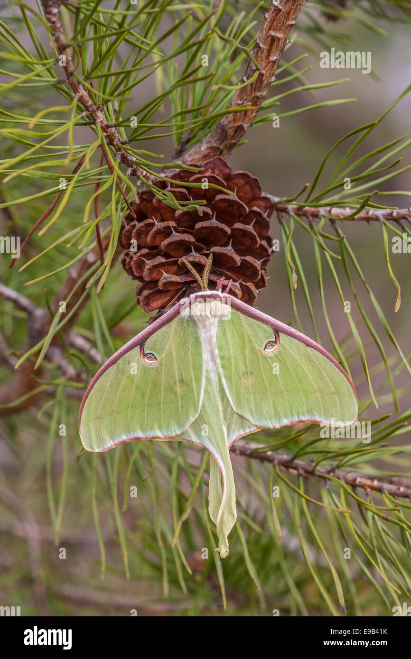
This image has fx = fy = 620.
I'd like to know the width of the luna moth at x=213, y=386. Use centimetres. 9.8 centimetres
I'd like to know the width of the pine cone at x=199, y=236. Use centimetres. 5.4 centimetres
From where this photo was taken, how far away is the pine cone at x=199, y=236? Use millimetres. 205 millimetres
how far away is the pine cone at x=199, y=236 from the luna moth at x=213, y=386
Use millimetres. 51 millimetres
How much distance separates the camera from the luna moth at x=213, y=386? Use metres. 0.211 metres
